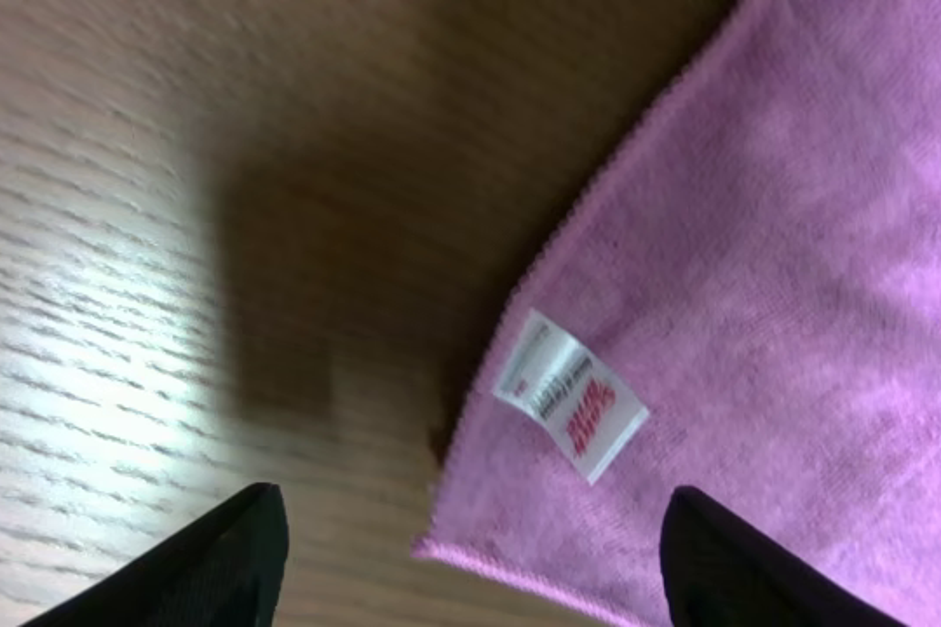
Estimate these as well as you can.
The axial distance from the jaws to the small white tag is 38mm.
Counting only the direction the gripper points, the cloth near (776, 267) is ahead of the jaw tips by 59mm.
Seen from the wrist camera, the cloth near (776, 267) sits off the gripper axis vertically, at 22mm up.
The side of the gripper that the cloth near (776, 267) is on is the right.
